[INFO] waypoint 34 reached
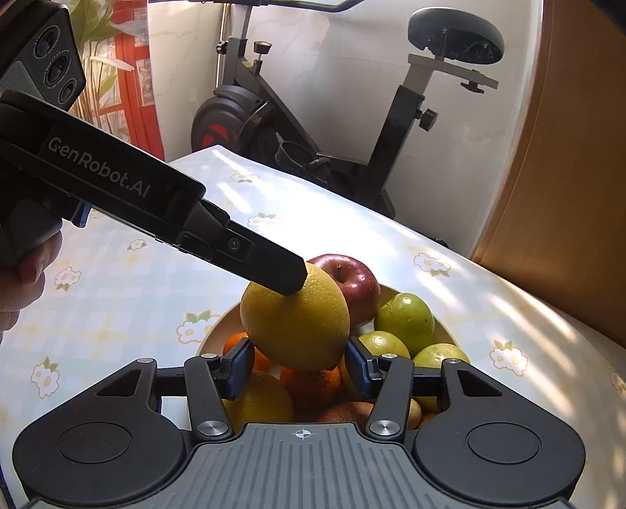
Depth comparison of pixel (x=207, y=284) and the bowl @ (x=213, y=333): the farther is pixel (x=207, y=284).
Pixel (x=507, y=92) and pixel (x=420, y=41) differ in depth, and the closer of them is pixel (x=420, y=41).
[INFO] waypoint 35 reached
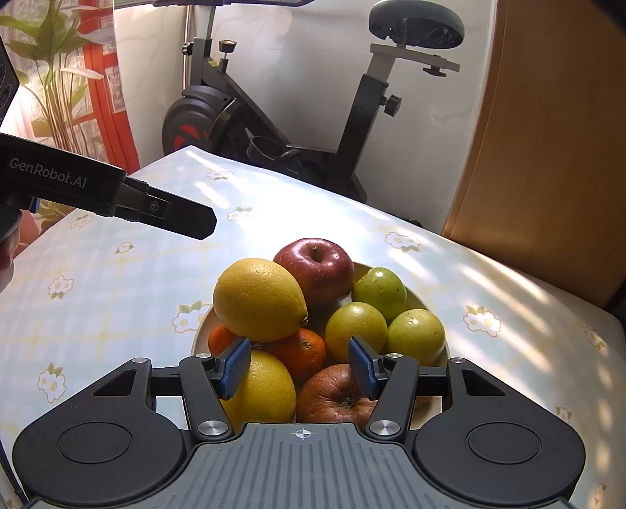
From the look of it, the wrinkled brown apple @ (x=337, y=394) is 152 millimeters from the camera.
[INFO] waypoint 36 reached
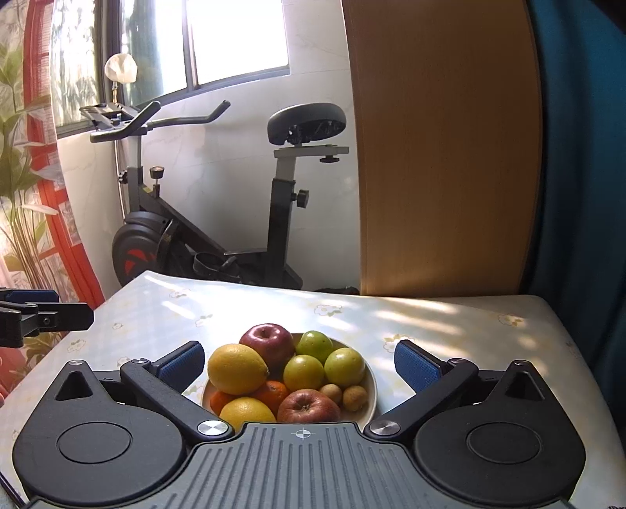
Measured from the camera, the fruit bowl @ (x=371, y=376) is 306 millimeters away.
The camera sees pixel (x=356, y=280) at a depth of 1208 millimeters.
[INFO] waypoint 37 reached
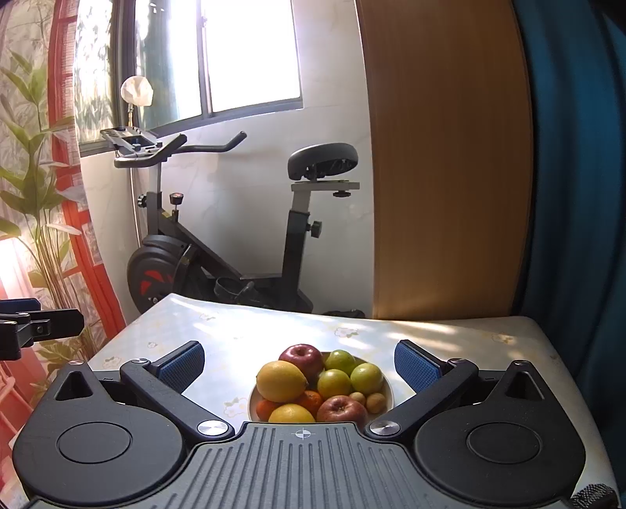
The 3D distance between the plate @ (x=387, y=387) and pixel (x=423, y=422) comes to 344 millimeters.
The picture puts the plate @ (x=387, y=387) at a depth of 370 millimeters.
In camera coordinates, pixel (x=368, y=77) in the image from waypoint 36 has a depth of 351 millimeters.
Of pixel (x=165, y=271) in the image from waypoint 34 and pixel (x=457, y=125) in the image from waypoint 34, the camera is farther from pixel (x=457, y=125) in the image from waypoint 34.
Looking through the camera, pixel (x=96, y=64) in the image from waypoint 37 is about 974 millimeters away.
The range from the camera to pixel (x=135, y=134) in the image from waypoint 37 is 948 millimeters.
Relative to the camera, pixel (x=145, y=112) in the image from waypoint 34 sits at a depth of 664 millimeters.
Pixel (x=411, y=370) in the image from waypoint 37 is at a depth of 114 millimeters.
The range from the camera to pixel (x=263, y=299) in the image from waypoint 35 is 179 millimeters.
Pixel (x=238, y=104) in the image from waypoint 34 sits 826 millimeters from the camera.
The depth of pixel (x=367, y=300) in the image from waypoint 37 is 1265 millimeters.
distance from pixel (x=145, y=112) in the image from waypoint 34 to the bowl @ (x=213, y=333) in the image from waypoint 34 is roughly 784 millimeters
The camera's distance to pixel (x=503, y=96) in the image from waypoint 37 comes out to 349 millimeters.
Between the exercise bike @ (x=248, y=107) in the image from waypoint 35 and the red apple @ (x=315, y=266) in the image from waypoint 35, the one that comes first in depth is the red apple.
